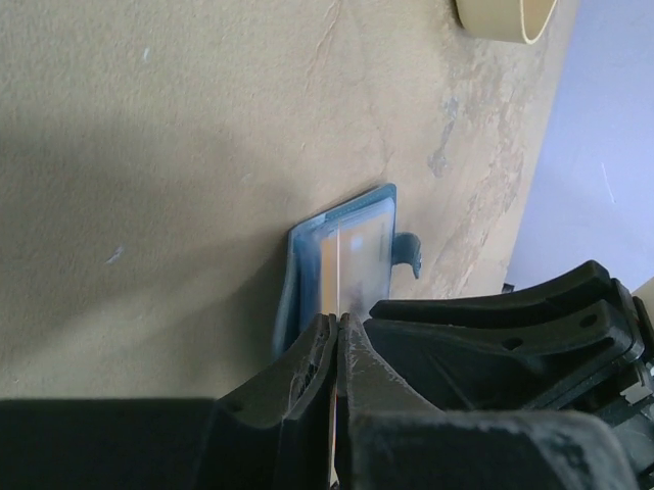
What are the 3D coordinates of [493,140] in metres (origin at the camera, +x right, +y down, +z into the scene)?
(0.156, -0.098, 0.401)

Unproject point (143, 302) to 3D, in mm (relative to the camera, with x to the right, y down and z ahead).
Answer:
(-60, 19, 150)

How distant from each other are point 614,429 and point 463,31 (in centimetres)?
24.4

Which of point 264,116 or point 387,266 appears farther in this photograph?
point 387,266

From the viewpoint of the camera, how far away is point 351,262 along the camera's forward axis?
0.767ft

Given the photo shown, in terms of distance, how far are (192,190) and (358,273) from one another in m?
0.116

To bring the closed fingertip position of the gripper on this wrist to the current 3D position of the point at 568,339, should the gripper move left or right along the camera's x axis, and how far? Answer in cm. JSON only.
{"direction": "right", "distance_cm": 9.3}

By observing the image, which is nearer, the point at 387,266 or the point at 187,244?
the point at 187,244

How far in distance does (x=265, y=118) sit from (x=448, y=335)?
0.413 ft

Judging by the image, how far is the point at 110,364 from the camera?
0.483 ft

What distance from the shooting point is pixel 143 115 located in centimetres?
13.1

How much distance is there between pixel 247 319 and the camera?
196mm

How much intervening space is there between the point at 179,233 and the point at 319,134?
0.078 meters

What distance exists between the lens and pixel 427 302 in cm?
23.8

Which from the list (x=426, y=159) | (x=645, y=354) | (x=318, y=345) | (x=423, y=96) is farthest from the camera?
(x=426, y=159)

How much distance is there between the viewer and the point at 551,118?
0.582 m

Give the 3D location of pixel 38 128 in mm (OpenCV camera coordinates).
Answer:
(-69, -28, 111)

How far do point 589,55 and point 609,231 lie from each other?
0.232 m

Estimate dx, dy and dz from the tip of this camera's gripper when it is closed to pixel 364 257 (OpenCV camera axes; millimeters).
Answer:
(17, -19, 95)

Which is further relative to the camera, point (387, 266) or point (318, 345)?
point (387, 266)

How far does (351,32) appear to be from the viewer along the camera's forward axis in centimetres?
19.2

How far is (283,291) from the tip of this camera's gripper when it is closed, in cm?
6.3

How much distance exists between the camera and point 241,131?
161mm

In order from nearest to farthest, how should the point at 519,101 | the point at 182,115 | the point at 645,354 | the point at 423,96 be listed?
the point at 182,115 < the point at 645,354 < the point at 423,96 < the point at 519,101

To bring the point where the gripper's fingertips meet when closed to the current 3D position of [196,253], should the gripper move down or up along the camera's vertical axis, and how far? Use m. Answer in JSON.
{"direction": "up", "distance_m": 0.023}

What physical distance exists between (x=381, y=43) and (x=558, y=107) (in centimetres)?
47.1

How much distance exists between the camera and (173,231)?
151 mm
